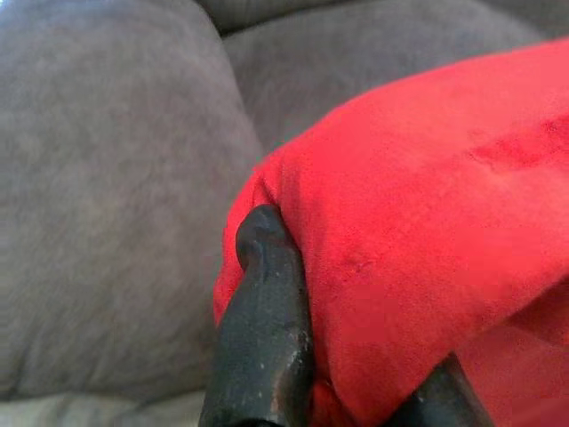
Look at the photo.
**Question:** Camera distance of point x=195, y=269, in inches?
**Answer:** 9.7in from the camera.

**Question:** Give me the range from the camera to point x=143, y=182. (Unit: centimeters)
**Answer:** 26.3cm from the camera.

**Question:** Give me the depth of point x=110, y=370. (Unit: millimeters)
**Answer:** I'd estimate 230mm.

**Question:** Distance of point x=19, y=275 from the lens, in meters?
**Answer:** Its depth is about 0.217m.

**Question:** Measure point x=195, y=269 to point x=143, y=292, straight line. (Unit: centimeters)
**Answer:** Best guess: 3.5cm.

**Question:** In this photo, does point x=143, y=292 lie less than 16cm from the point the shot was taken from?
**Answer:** No

